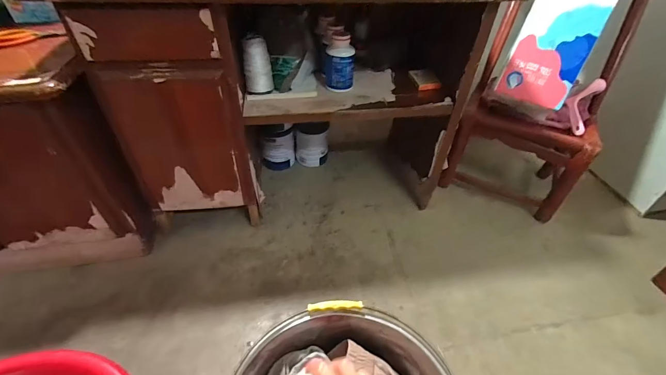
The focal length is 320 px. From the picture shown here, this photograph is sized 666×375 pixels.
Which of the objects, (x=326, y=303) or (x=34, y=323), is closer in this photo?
(x=326, y=303)

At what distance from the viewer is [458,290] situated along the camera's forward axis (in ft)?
2.845

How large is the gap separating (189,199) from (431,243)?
728mm

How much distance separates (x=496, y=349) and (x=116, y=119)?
3.382 ft

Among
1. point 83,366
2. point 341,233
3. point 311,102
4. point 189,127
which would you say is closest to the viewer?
point 83,366

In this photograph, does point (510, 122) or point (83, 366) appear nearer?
point (83, 366)

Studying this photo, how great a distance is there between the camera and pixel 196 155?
0.795m

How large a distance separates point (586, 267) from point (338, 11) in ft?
3.585

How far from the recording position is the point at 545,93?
861 mm

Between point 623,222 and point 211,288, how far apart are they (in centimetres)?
136.0

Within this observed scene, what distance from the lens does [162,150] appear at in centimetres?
77.0

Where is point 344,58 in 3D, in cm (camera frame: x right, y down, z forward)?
(2.8, -32.0, 79.2)

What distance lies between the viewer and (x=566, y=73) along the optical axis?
851 mm

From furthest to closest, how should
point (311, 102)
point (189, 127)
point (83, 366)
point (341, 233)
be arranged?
1. point (341, 233)
2. point (311, 102)
3. point (189, 127)
4. point (83, 366)

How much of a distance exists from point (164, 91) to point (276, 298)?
1.893ft

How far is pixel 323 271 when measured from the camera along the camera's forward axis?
90.0 cm

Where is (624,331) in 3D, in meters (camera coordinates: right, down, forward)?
(0.735, 0.362, 0.803)

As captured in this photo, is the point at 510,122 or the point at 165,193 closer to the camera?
the point at 165,193

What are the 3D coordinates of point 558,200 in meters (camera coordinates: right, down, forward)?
(0.697, 0.039, 0.987)

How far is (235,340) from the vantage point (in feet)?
2.581

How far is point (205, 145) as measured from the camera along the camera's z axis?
2.547 ft

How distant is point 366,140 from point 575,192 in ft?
2.494

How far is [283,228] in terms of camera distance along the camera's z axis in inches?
42.82
